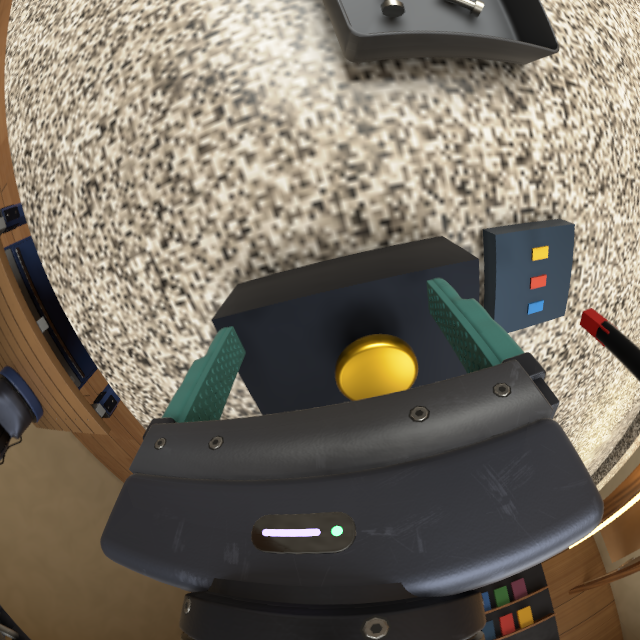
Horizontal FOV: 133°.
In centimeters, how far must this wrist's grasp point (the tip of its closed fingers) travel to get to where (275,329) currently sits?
4.5

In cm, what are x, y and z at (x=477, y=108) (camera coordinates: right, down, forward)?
(12.6, -17.0, 15.0)

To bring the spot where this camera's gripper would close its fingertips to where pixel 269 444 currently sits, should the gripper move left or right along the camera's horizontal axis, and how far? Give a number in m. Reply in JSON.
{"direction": "left", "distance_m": 0.017}

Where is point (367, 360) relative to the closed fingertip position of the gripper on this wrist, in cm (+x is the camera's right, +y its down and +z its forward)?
(2.1, 2.4, 0.2)

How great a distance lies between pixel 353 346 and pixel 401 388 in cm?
4.4

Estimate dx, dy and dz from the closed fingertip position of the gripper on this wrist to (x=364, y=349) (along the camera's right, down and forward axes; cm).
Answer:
(1.9, 1.7, -0.1)

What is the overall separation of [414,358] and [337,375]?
0.154 ft

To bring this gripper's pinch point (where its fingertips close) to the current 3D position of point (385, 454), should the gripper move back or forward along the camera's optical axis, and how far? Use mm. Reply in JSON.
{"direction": "back", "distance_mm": 103}

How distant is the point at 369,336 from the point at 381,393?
1.59 inches

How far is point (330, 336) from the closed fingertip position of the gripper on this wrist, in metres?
0.03

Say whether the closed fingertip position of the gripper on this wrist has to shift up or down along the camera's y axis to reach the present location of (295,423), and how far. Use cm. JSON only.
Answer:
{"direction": "down", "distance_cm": 2.6}

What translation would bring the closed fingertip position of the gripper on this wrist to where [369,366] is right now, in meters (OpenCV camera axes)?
(0.023, 0.028, 0.004)

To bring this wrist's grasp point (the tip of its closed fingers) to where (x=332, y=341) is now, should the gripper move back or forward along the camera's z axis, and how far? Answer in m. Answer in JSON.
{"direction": "forward", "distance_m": 0.031}

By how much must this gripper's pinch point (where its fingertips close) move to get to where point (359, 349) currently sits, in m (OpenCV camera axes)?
(0.016, 0.017, 0.000)

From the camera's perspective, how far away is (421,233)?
8.17 inches

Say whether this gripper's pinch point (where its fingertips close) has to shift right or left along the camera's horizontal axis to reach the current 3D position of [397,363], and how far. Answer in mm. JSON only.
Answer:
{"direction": "right", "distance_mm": 40}

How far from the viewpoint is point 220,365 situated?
132 mm

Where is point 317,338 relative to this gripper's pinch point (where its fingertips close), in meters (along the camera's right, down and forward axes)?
(-0.007, 0.013, 0.030)

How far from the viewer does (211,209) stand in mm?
201

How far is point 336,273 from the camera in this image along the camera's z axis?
0.19 meters
